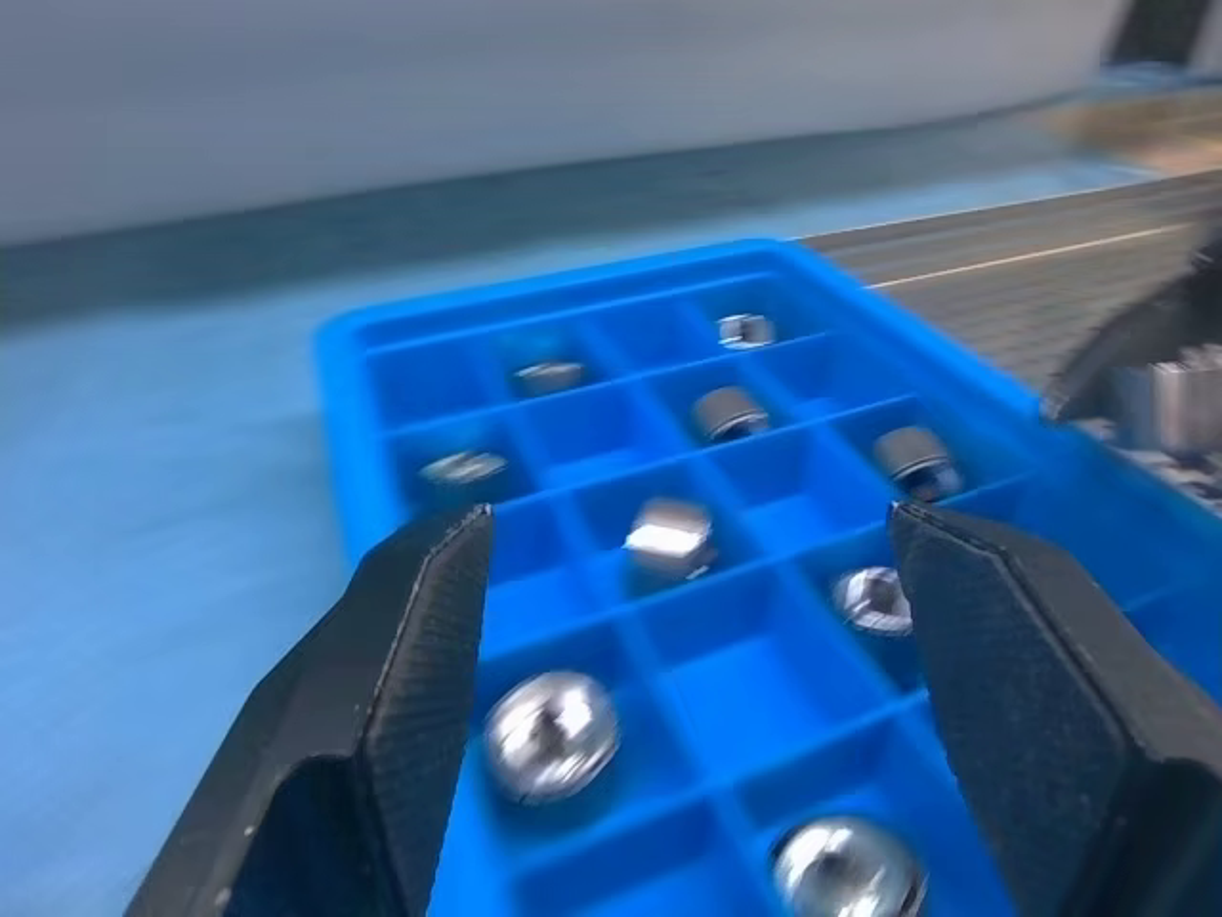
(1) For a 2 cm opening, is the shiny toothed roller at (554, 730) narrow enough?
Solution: Nope.
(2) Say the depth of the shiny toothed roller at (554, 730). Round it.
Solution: ~19 cm.
